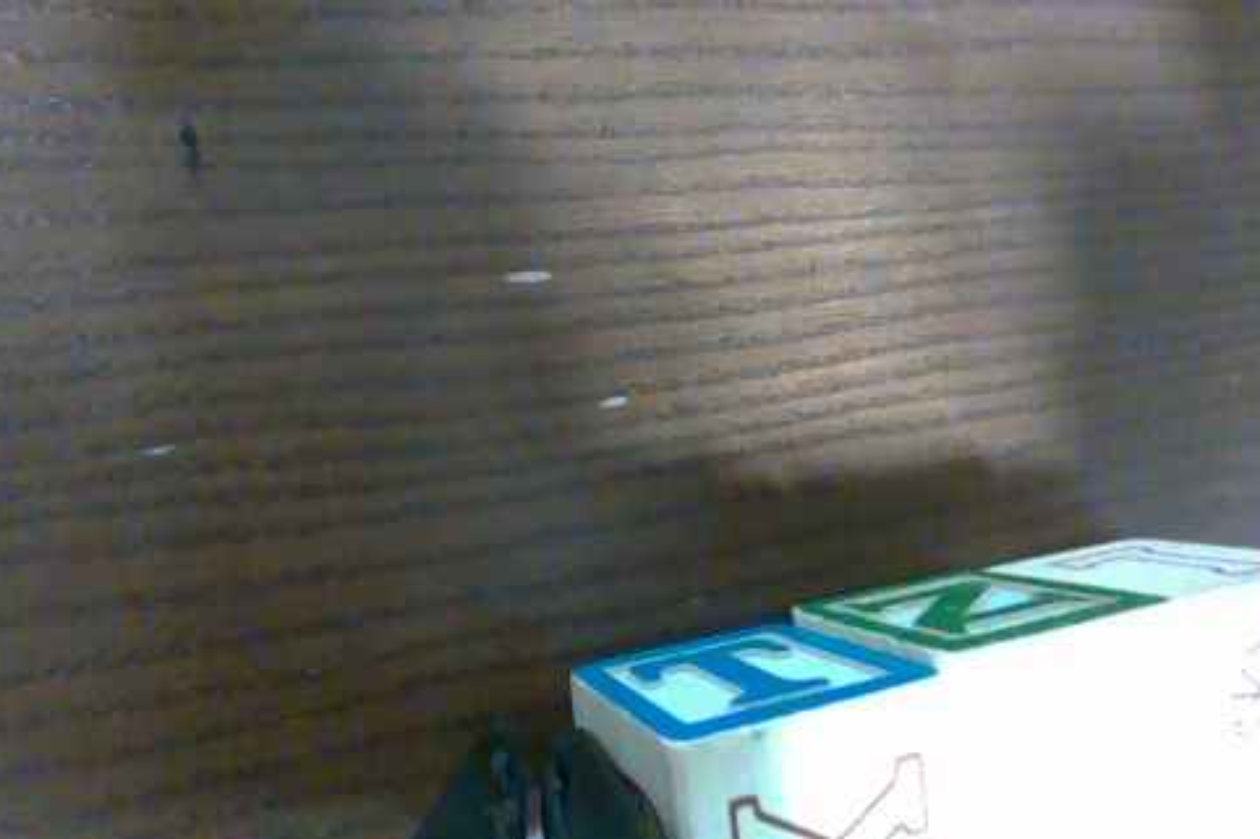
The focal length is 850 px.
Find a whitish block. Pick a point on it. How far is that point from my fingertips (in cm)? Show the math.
Where the fingertips would meet: pixel (528, 772), depth ≈ 9.5 cm
Whitish block: pixel (767, 735), depth ≈ 7.4 cm
Forward = object depth - fingertip depth = 7.4 - 9.5 = -2.1 cm
Right of the fingertips ≈ 2.1 cm
Down from the fingertips ≈ -1.1 cm
Straight-line distance = √(forward² + right² + down²) = √((-2.1)² + 2.1² + (-1.1)²) = 3.2 cm
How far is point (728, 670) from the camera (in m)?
0.089
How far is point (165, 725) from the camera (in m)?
0.087
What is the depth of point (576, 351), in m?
0.101
